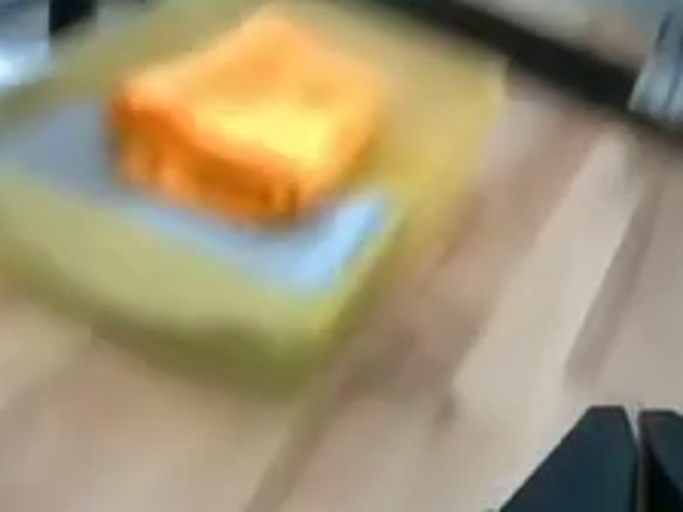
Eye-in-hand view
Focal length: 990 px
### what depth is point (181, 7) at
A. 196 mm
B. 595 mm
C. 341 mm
B

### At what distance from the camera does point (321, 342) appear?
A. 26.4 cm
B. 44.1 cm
B

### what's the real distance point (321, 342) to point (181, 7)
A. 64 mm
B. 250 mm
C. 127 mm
B

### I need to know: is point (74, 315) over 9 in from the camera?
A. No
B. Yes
B

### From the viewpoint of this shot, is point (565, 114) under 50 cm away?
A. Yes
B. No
B

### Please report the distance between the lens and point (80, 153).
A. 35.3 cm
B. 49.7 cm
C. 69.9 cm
B

